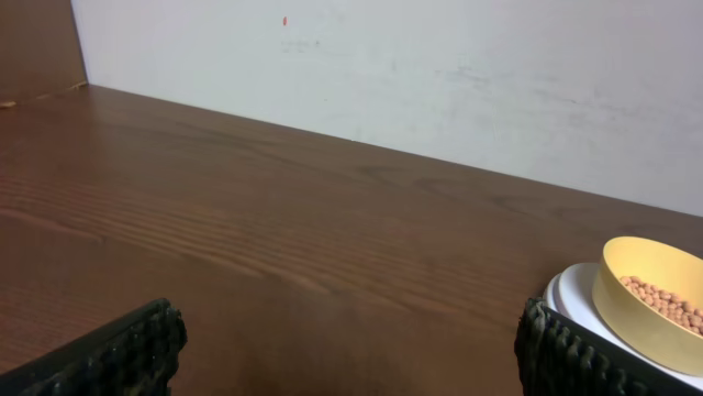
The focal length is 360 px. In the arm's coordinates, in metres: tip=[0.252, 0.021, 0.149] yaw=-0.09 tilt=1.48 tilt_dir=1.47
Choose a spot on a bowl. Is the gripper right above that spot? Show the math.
Bowl: pixel (635, 322)
Going straight down, the gripper lands: below the image
Error right in the image ~ 0.229 m
Error up in the image ~ 0.114 m
Image right, in the arm's axes = (cos(yaw), sin(yaw)) = (cos(-0.09), sin(-0.09)) = (0.996, -0.090)
Image up, in the arm's axes = (-sin(yaw), cos(yaw)) = (0.090, 0.996)
Move = error right * image right + error up * image up = 0.229 * (0.996, -0.090) + 0.114 * (0.090, 0.996) = (0.238, 0.093) m
New position = tip + move = (0.252, 0.021) + (0.238, 0.093) = (0.490, 0.114) m
Distance to move = sqrt(0.238**2 + 0.093**2) = 0.256 m
Lined up (within 0.02 m)? 0.256 >= 0.02, so no
